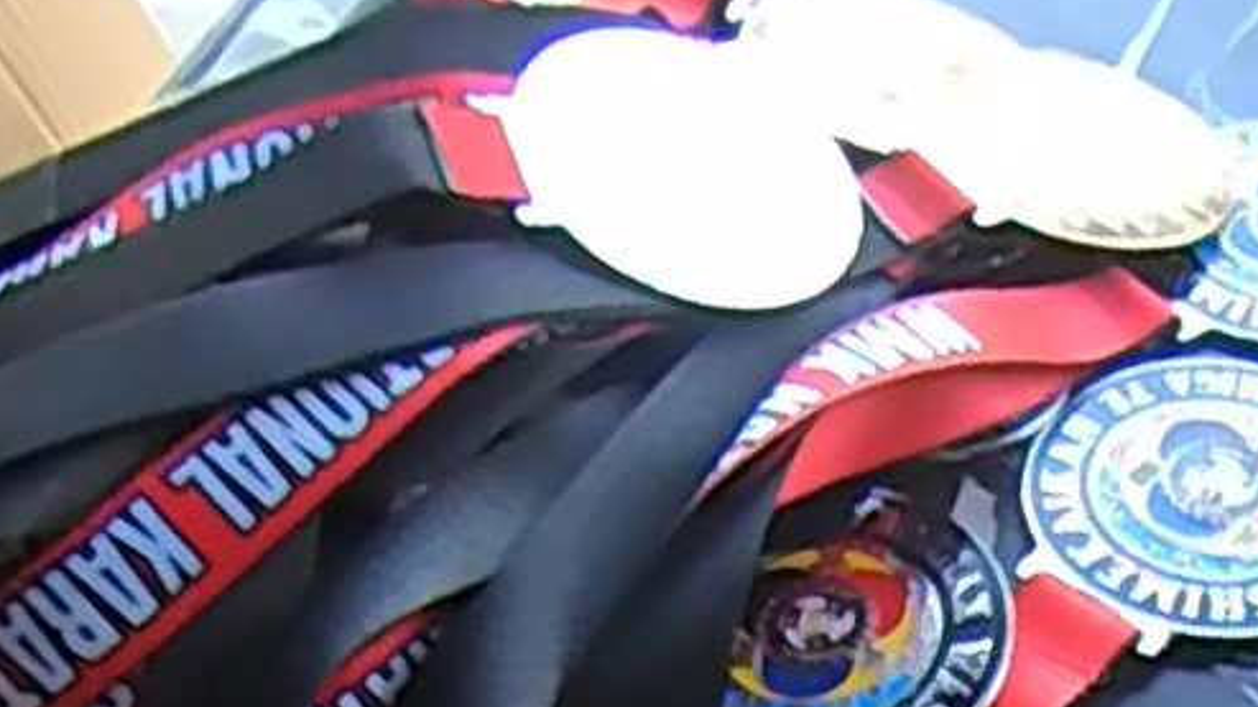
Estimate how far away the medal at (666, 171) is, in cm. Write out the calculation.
Endpoints: (471, 101), (827, 291)
True size ≈ 8.5 cm
Size in pixels = √((827 − 471)² + (291 − 101)²) = 404 px
Focal length ≈ 1830 px
Distance from the camera = focal length × true size / size in pixels = 1830 × 8.5 / 404 = 38.5 cm
